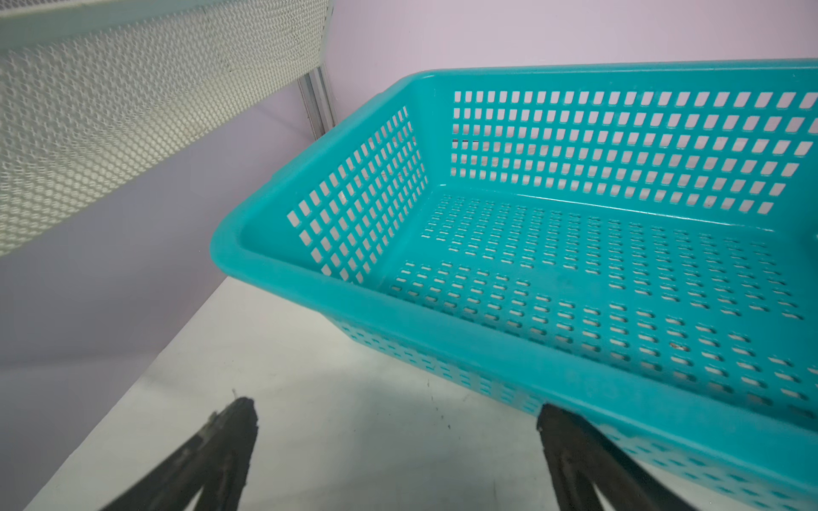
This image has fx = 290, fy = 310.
1. Tell me the sideways distance I'd have to cover to line up with the teal basket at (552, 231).
right by 13.4 cm
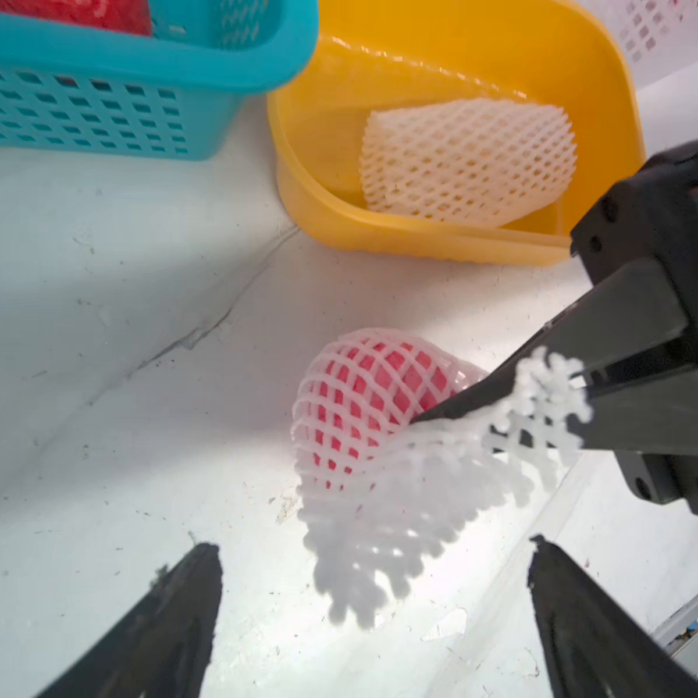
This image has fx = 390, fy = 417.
2. Tell me the sideways distance I'd have to cover to line up with the yellow tub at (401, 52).
right by 1.4 cm
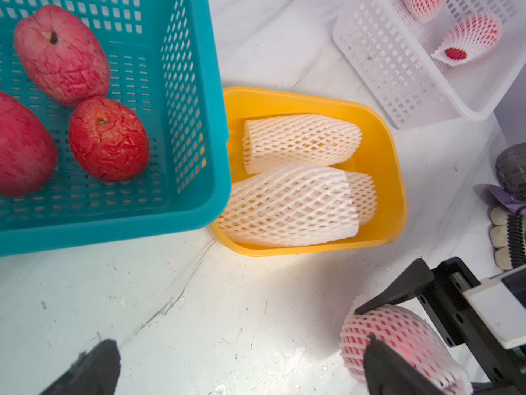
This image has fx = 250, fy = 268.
3. Tell me the sideways distance I'd have to cover to line up with the yellow tray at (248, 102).
right by 0.3 cm
